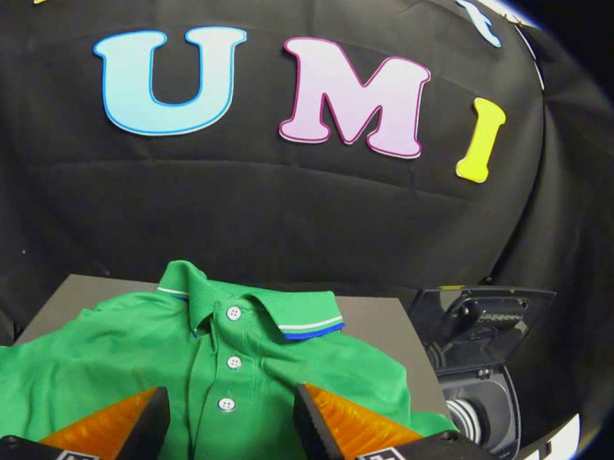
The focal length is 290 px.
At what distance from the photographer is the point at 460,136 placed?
2.381ft

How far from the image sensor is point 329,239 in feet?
2.597

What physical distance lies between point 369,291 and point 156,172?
73.4 centimetres

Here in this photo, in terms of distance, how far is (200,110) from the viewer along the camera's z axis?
55.7 cm

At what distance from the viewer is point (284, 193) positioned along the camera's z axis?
0.700 m

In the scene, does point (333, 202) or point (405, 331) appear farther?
point (333, 202)

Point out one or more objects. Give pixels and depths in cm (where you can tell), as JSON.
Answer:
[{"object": "green polo shirt", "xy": [227, 418]}, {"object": "washing machine", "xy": [484, 401]}, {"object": "grey table", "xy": [389, 328], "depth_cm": 28.0}]

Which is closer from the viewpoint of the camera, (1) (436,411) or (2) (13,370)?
(2) (13,370)

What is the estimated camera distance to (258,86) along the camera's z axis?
0.564 meters

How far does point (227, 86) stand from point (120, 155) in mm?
297

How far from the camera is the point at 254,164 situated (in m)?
0.649

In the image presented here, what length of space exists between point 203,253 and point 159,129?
37.4cm

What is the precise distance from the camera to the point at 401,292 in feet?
3.160

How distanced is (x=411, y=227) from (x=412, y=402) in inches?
27.39

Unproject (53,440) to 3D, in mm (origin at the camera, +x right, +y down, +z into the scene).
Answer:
(-81, 82, 44)

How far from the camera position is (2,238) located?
1.637 feet

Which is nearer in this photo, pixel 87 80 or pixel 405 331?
pixel 405 331

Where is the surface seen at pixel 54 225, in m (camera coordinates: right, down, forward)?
(-0.644, -0.039, 0.562)
